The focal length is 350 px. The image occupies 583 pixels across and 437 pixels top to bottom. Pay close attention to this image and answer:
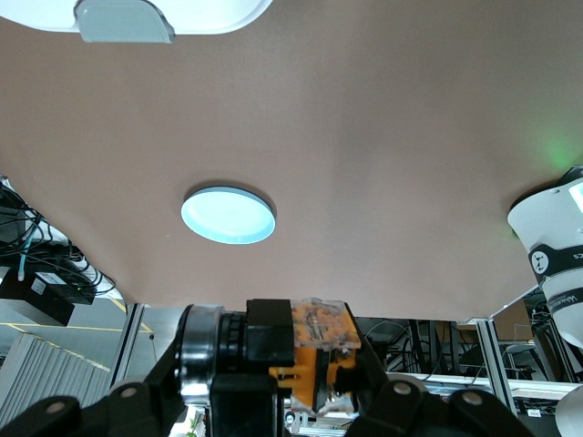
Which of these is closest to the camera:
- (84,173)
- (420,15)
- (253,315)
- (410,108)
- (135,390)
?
(135,390)

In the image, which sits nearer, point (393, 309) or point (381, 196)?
point (381, 196)

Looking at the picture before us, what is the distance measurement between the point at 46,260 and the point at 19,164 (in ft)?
1.136

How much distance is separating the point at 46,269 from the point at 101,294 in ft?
0.633

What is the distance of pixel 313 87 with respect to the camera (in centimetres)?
45.8

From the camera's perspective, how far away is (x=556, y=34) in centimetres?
38.7

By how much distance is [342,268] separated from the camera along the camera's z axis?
876 millimetres

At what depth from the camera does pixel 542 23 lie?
0.379 m

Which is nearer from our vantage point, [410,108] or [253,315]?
[253,315]

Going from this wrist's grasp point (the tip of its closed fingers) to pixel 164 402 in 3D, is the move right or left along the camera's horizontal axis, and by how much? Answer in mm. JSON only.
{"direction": "left", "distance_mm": 33}

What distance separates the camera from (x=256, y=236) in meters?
0.749

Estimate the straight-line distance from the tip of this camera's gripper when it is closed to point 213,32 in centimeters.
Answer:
21.4

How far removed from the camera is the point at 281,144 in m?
0.543

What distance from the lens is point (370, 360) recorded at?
12.9 centimetres

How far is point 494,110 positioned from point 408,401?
1.582 ft

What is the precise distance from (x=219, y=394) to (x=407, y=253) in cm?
74.3

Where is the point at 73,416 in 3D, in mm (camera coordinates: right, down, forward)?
(-64, 57, 102)

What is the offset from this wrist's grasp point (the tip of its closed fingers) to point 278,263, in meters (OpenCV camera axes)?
(-0.027, 0.048, 0.711)

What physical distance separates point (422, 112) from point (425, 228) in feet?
0.976

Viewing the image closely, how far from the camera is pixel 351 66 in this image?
1.415 ft

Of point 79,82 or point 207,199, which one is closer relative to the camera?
point 79,82

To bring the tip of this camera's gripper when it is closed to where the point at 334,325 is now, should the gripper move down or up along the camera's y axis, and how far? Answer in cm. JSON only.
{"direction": "up", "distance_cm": 1.9}

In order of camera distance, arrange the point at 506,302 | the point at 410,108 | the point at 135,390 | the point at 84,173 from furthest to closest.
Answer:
the point at 506,302
the point at 84,173
the point at 410,108
the point at 135,390

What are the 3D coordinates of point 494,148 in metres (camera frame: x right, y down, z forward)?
(0.303, -0.108, 0.529)

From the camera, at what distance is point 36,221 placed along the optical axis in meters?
0.760

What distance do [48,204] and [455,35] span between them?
770mm

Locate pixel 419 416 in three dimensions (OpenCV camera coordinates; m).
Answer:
(0.037, 0.058, 0.103)
